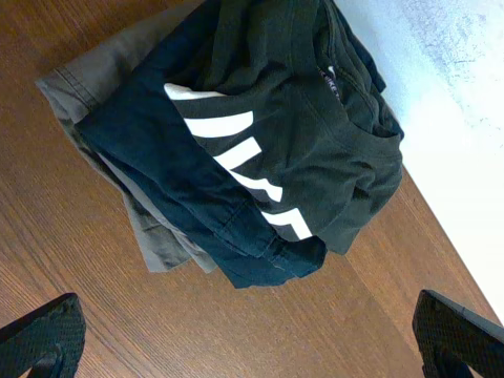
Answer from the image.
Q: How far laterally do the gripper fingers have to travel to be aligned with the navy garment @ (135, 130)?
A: Left by 95 millimeters.
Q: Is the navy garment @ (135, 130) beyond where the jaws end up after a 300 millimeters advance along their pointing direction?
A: No.
